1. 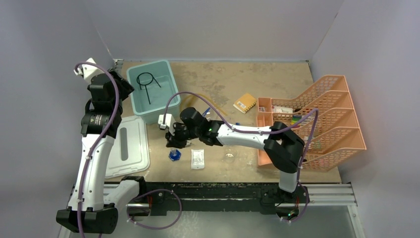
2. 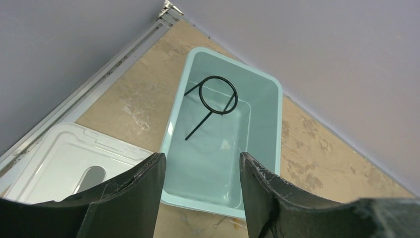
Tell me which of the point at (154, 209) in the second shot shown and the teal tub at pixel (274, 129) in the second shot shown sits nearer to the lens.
point at (154, 209) in the second shot shown
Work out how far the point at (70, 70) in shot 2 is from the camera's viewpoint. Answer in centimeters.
41.1
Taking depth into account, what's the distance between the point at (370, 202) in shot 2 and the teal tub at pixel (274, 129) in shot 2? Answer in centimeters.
40.2
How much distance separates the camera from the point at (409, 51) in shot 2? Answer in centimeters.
43.9
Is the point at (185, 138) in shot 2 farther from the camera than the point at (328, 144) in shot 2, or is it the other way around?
point at (328, 144) in shot 2
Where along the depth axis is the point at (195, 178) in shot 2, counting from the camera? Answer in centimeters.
46.3
